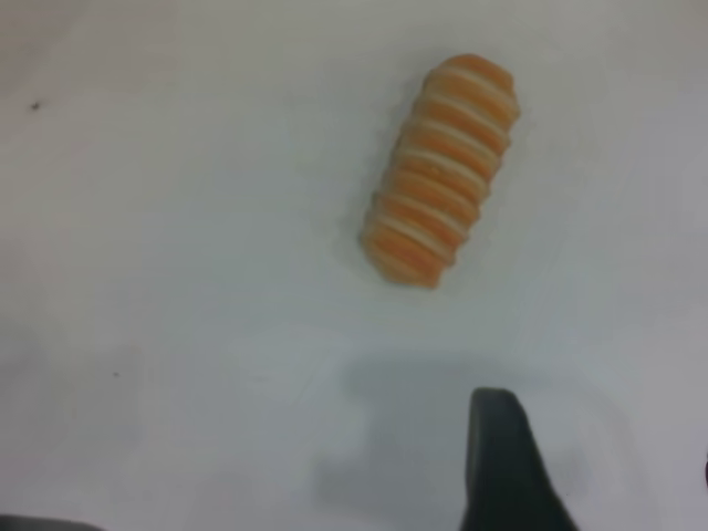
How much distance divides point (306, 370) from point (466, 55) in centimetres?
21.1

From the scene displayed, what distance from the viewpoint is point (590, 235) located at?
42.6 centimetres

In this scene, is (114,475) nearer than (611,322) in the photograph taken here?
Yes

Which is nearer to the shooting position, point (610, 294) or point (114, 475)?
point (114, 475)

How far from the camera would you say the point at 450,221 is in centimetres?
37.8

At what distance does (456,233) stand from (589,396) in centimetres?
13.2

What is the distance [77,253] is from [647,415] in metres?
0.356

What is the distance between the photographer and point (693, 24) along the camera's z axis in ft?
1.484

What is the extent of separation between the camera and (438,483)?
0.397 m

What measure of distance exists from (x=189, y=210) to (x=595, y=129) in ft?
0.862

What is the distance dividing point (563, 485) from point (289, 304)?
0.195m

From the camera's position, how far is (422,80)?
0.433 metres

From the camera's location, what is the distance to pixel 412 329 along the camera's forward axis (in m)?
0.409

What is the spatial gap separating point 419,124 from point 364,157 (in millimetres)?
47

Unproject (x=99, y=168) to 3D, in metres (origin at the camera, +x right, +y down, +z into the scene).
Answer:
(-0.151, -0.062, 0.411)

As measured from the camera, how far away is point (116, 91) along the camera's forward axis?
41.8 centimetres

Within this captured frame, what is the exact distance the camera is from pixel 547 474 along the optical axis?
0.402 metres

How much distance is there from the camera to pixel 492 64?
0.404 metres

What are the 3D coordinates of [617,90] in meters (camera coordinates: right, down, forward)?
(0.175, -0.118, 0.442)

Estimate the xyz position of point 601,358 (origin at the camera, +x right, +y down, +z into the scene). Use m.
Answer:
(0.155, 0.054, 0.415)

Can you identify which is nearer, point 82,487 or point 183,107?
point 82,487
